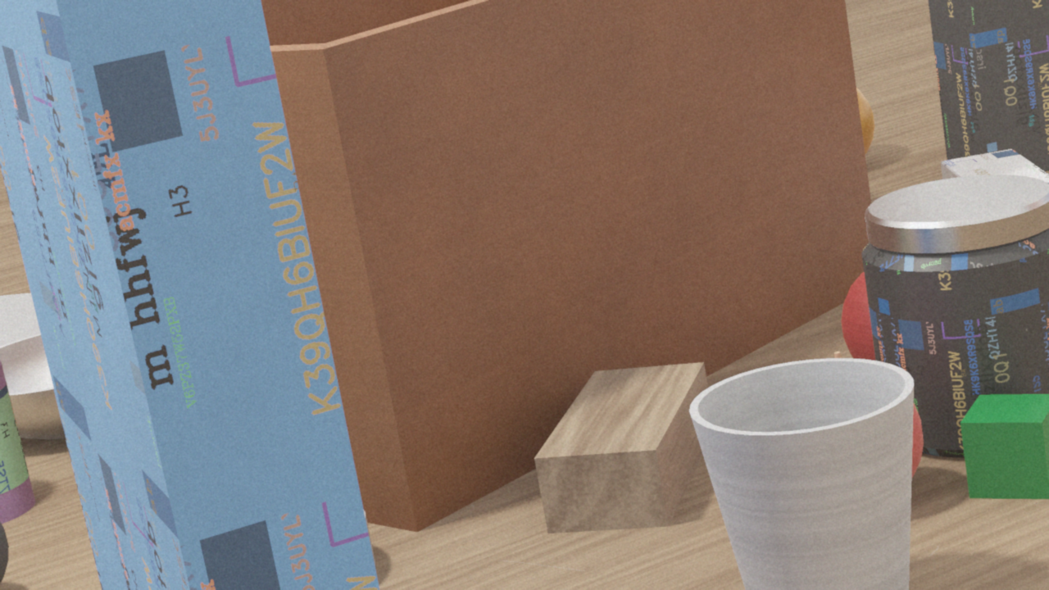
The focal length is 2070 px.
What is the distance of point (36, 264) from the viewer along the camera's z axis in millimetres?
703

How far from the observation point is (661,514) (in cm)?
88.0

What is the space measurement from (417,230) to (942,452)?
0.25 meters

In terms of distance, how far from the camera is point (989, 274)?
0.87 m

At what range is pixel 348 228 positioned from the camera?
893mm

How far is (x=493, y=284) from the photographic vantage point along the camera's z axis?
95.2cm

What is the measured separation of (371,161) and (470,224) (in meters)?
0.07

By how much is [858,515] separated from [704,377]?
25.6 cm

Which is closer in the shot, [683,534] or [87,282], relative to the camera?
[87,282]

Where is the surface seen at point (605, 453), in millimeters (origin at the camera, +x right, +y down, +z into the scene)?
(34, 67, 879)

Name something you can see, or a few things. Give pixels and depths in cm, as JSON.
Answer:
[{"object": "jar", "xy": [960, 293], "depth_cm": 87.2}]

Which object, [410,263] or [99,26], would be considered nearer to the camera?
[99,26]

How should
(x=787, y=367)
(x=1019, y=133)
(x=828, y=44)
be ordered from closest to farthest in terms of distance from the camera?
(x=787, y=367), (x=828, y=44), (x=1019, y=133)

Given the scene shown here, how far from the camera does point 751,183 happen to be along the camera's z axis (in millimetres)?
1091

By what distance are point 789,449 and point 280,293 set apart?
0.702ft

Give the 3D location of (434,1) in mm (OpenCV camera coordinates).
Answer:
(-55, -179, 1257)

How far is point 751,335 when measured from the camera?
1098mm

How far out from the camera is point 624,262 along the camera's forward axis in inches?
40.13
